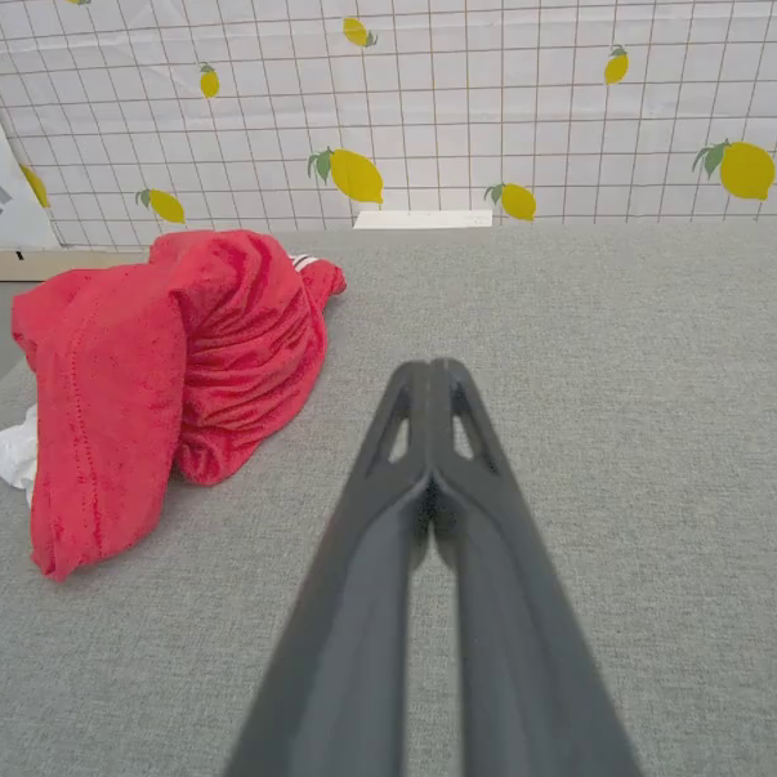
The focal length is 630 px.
Please check if the garment at (175, 343)'s width goes beyond 30 centimeters. Write 1 for yes and 0 for no.

0

So how long's the garment at (175, 343), in centimeters? Leave out the unit.

16.6

